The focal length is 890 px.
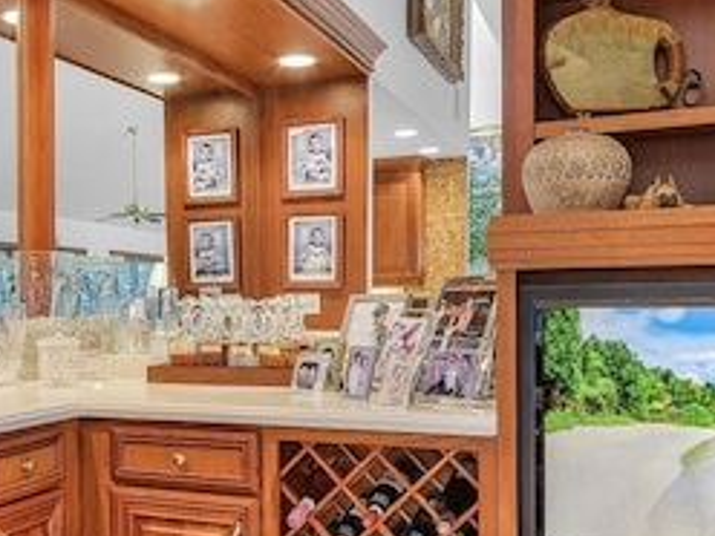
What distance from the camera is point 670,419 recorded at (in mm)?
1932

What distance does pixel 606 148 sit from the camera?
205 centimetres

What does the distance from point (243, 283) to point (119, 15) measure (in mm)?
1070

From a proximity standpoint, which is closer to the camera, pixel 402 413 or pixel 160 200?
pixel 402 413

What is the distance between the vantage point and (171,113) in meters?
3.33

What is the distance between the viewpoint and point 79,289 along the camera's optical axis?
3.03m

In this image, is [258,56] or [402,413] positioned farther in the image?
[258,56]

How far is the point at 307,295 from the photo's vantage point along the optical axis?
318 cm

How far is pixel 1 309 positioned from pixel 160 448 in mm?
880

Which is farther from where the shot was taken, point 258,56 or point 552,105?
point 258,56

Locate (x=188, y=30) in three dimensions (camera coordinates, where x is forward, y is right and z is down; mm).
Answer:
(3288, -637, -884)

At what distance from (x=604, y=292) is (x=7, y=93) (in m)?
2.05

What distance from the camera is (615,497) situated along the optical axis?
1962 millimetres

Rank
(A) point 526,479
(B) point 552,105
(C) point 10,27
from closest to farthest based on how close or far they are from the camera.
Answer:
(A) point 526,479 < (B) point 552,105 < (C) point 10,27

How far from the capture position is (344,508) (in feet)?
7.31

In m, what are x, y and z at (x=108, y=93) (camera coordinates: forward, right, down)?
(3.22, -0.93, -0.64)

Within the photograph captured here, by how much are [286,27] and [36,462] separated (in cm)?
180

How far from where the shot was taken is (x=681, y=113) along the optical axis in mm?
2080

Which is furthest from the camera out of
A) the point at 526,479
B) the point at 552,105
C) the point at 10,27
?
the point at 10,27

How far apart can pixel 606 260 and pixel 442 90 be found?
1.48 meters

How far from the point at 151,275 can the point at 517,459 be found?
1681 millimetres

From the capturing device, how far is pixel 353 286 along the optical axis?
3.24 meters

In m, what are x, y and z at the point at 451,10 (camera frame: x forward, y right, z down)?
(3.49, 0.34, -0.98)
